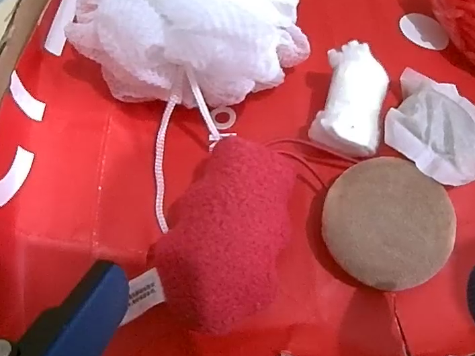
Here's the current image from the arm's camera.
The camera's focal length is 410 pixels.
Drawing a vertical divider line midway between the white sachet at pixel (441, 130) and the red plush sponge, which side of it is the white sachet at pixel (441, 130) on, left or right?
right

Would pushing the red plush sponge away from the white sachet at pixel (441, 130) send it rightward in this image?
no

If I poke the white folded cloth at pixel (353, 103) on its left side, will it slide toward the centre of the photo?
no

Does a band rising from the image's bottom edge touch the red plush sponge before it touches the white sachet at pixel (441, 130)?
yes

